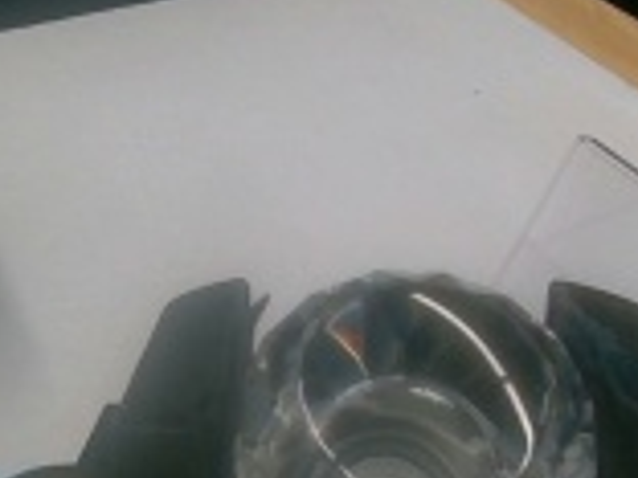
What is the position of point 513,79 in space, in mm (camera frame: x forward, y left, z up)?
(485, -104, 84)

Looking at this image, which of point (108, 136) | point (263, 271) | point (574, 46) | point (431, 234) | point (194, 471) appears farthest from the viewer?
point (574, 46)

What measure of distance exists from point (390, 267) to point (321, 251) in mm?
29

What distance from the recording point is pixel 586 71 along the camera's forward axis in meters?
0.50

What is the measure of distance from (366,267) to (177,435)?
28.8 centimetres

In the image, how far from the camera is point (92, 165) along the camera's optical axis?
0.40 metres

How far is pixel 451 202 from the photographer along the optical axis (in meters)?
0.40

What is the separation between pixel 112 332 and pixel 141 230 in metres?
0.06

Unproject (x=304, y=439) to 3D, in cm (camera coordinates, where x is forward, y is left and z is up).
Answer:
(8.5, 0.1, -1.9)

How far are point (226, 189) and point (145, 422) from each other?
0.32 metres

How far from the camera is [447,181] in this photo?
410mm

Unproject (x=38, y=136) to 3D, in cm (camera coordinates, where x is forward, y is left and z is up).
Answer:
(41.8, 12.9, 4.6)

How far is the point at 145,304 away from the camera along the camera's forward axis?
0.34 m

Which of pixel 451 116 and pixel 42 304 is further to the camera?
pixel 451 116

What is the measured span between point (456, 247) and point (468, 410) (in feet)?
0.95

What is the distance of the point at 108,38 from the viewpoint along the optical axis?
1.611 ft

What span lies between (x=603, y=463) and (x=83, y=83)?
41.1cm

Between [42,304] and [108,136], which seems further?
[108,136]

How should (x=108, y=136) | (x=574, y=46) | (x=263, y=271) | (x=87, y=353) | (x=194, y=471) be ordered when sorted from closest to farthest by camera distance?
(x=194, y=471), (x=87, y=353), (x=263, y=271), (x=108, y=136), (x=574, y=46)

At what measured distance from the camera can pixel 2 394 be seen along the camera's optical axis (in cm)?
29.9

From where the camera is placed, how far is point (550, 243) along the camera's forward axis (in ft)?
0.93

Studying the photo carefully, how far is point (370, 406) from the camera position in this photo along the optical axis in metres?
0.09
